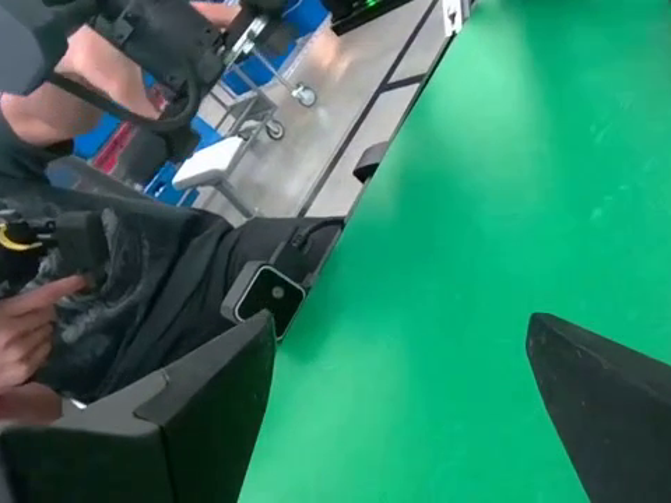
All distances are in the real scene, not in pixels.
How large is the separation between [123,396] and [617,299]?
7.29 inches

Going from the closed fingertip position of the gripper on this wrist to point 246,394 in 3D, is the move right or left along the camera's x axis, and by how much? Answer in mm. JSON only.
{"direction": "left", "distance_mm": 32}

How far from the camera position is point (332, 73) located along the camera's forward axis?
3.069 m

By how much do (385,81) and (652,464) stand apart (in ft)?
8.383

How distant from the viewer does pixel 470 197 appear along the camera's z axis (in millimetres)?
273

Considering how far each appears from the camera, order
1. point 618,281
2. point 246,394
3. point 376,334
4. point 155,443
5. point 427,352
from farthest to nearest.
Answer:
point 376,334 > point 427,352 > point 618,281 > point 246,394 > point 155,443

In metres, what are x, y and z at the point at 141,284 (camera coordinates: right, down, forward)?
(-0.251, 0.043, 0.599)

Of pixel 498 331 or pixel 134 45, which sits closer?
pixel 498 331

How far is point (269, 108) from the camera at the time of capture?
2704 millimetres

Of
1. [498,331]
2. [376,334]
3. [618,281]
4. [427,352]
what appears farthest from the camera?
[376,334]

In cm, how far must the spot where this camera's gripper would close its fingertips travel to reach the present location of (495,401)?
10.9

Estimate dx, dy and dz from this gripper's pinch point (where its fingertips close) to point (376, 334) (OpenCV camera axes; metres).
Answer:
(0.009, 0.029, 0.154)

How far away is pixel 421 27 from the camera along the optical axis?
2499mm

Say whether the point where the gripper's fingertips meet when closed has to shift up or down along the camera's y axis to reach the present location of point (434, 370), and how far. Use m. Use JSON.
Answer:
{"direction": "down", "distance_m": 0.040}

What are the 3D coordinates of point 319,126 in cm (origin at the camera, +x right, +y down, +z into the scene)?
(-9.2, -73.9, 269.3)

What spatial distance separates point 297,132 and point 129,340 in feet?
7.920

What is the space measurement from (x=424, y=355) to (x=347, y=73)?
2.891 meters

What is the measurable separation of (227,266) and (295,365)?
14.23 inches

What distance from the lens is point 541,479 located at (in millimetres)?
162

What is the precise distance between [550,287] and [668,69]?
0.135 metres

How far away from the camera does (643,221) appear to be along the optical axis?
0.190 m

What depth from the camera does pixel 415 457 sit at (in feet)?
0.664

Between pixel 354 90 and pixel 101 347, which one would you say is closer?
pixel 101 347

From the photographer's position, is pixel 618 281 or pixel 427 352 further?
pixel 427 352

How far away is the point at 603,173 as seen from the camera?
0.218m

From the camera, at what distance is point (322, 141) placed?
2.530m

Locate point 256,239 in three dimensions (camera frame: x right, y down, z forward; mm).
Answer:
(-110, -17, 642)
